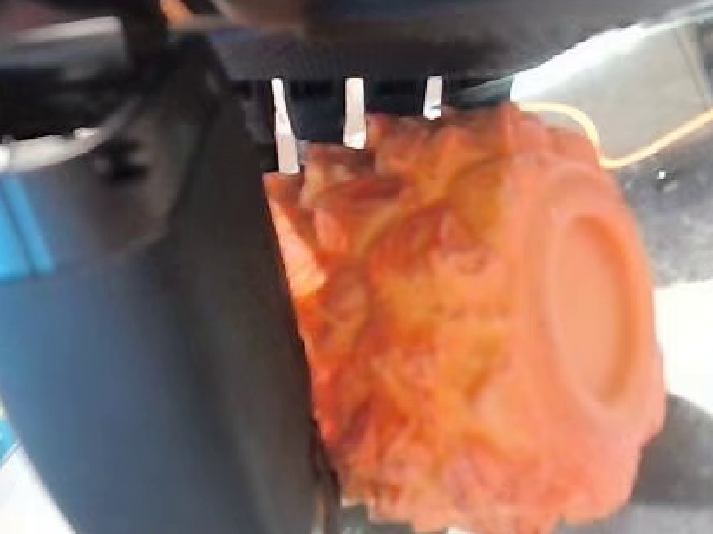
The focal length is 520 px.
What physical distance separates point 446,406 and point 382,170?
0.128 ft

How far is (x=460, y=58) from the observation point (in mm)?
71

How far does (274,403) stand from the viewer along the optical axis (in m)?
0.07

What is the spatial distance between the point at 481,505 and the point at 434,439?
0.01m

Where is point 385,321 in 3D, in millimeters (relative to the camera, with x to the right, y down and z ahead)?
(5, 8, 81)

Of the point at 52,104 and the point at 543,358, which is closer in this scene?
the point at 52,104

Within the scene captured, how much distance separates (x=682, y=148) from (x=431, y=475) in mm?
190

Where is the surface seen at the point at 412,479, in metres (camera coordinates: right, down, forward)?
(0.008, 0.032, 0.084)

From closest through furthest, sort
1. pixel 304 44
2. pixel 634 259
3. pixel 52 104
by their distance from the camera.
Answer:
pixel 52 104 → pixel 304 44 → pixel 634 259

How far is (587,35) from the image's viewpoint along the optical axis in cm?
6.0

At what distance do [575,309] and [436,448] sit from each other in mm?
30

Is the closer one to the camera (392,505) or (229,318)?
(229,318)

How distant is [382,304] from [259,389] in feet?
0.08

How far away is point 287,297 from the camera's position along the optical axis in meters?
0.07

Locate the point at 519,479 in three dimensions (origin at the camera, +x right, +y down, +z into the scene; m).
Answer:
(0.024, 0.031, 0.081)

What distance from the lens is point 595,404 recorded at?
84 mm

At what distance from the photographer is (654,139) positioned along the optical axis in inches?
8.80

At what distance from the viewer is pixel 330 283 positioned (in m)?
0.09

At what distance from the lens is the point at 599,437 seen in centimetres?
8.4

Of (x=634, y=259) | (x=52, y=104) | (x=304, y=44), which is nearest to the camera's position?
(x=52, y=104)

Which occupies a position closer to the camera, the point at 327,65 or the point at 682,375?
the point at 327,65

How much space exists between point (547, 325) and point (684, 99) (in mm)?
213

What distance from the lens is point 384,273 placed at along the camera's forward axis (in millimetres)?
82
